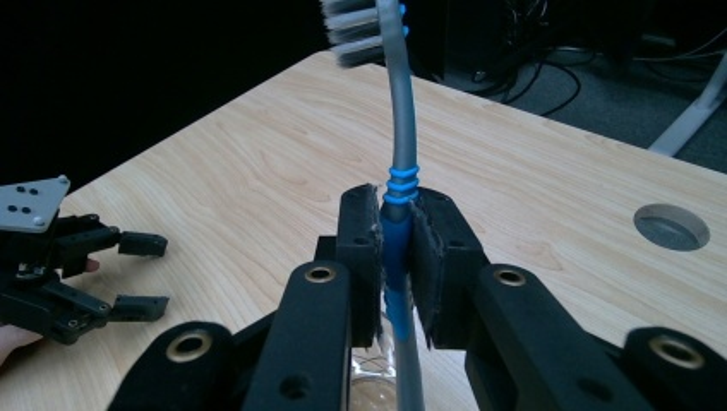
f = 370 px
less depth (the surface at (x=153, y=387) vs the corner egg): not visible
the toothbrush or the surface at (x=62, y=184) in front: the toothbrush
